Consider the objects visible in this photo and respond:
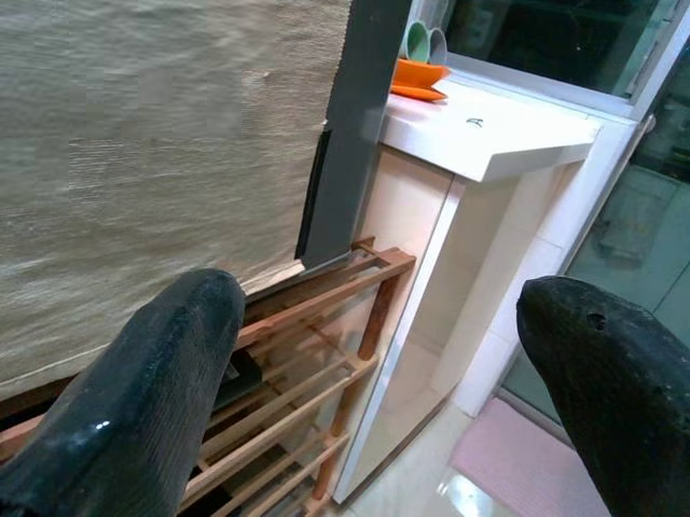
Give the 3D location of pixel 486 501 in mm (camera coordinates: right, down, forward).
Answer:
(323, 568, 986)

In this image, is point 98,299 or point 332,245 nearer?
point 98,299

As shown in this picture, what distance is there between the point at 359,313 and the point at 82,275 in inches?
18.19

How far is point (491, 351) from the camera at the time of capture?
3.628 ft

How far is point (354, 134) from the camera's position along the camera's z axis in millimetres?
404

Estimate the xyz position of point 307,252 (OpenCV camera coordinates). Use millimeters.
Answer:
(-36, 0, 423)

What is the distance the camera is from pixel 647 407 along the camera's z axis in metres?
0.063

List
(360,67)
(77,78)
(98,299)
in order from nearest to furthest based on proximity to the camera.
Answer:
(77,78) → (98,299) → (360,67)

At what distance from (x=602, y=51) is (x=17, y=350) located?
1128 mm

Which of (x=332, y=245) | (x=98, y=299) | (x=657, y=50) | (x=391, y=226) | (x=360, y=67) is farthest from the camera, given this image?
(x=657, y=50)

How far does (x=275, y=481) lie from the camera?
0.710 meters

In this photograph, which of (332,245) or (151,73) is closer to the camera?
(151,73)

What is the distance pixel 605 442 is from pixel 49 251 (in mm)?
255

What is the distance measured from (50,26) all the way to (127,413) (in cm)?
20.3

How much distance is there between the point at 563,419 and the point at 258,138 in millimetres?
268

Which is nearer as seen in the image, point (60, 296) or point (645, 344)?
point (645, 344)

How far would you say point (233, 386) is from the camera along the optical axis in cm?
52.2

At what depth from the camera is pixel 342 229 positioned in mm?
467

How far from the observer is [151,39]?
8.73 inches

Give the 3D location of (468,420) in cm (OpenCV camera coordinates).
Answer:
(33.8, 46.1, 118.7)

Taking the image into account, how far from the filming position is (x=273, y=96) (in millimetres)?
298

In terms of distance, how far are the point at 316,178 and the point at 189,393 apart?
318 mm

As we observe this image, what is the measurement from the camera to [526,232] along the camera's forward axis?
91.9 cm
